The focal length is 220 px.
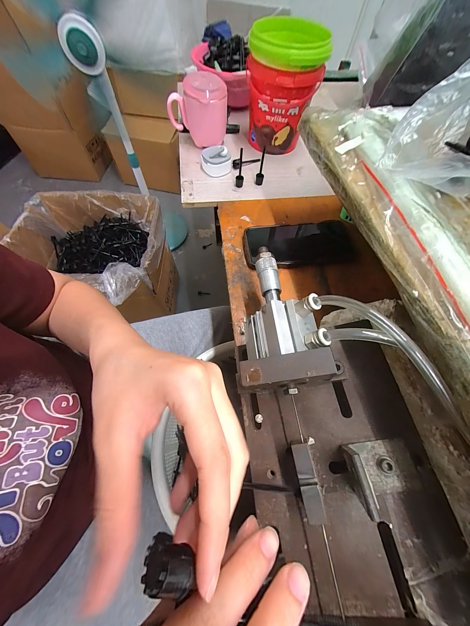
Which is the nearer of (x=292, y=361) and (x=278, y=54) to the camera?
(x=292, y=361)

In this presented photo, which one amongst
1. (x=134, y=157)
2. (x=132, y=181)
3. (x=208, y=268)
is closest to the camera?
(x=134, y=157)

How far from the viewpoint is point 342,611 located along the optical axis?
6.09 inches

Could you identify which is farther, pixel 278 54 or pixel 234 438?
pixel 278 54

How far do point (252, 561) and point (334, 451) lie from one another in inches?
4.78

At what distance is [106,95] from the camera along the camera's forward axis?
0.728 metres

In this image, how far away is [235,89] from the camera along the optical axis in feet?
1.547

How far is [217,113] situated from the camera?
40.2cm

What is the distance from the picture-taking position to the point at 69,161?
1358 mm

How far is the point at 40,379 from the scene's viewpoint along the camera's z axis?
0.198m

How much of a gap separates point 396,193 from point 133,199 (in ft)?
2.738

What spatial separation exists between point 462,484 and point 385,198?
242 mm

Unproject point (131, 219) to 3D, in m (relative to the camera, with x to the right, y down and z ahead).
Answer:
(-0.398, -0.362, 0.838)

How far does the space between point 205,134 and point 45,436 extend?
22.17 inches

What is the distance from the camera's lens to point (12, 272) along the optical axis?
0.201 meters

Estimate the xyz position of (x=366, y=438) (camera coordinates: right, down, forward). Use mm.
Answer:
(114, 110, 189)

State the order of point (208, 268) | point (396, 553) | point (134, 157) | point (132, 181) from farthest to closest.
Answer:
point (132, 181)
point (208, 268)
point (134, 157)
point (396, 553)

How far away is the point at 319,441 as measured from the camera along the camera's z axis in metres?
0.198

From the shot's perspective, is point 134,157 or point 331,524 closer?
point 331,524

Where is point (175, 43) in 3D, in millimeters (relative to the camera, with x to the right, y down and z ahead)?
(-264, -1203, 971)

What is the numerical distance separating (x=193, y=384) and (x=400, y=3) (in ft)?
2.454

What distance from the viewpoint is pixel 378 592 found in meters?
0.155

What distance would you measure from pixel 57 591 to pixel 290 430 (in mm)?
338
